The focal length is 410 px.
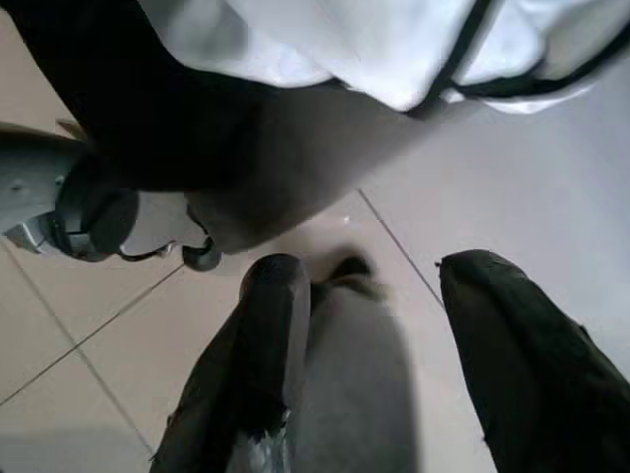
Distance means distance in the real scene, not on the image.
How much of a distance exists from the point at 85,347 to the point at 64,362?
0.192ft

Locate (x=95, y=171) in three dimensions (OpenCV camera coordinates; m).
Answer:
(-0.164, -0.049, 0.302)

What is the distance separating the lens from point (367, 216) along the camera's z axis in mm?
658

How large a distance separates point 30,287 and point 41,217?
0.591 meters

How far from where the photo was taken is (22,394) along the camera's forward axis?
817 millimetres

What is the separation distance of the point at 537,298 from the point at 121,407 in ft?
2.964

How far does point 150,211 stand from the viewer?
1.188ft

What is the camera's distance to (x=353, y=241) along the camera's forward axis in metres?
0.669

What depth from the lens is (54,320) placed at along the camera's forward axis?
0.784m

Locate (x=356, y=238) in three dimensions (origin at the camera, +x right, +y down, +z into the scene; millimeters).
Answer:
(68, 3, 666)

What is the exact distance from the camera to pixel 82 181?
0.979 ft

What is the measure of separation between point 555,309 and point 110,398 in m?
0.907

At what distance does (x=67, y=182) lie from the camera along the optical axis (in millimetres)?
296

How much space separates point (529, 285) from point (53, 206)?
315 mm

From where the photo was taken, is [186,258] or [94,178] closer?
[94,178]

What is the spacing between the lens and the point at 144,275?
741 mm

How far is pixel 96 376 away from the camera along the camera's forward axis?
2.588ft

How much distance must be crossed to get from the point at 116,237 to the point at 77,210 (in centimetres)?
4.2

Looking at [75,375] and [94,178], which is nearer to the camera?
[94,178]

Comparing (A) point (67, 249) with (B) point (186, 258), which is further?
(B) point (186, 258)

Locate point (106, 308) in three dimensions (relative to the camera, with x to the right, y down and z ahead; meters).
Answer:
(-0.393, 0.136, 0.762)
